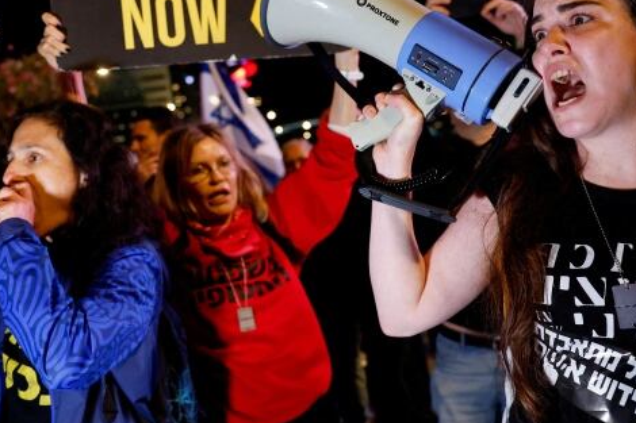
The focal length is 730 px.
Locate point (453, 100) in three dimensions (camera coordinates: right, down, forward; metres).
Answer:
(0.28, -0.23, 1.50)

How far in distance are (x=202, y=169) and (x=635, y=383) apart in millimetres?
1971

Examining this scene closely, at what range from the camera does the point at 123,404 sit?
1952 millimetres

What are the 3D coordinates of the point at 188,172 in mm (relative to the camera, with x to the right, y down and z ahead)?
(-553, -168, 3093)

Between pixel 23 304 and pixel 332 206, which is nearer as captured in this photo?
pixel 23 304

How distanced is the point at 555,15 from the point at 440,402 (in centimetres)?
185

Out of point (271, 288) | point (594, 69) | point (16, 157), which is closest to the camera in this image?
point (594, 69)

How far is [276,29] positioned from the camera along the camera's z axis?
1726 mm

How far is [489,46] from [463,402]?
191 cm

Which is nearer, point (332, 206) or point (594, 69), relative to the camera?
point (594, 69)

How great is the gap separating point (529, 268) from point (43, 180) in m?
1.37

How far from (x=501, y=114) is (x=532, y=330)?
1.74 feet

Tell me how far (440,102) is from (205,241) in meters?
1.65

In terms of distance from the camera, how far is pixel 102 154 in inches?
88.5

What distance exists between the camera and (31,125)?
216 cm

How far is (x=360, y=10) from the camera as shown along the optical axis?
1.59 m

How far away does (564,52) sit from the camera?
1663mm

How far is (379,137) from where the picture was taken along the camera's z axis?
1608mm

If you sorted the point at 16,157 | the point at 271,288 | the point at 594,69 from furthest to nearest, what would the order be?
1. the point at 271,288
2. the point at 16,157
3. the point at 594,69

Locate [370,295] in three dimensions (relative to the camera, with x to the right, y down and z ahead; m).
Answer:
(0.35, 0.57, 5.11)

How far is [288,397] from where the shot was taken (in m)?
2.90

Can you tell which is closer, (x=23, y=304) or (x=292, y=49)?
(x=23, y=304)

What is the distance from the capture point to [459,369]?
305 centimetres
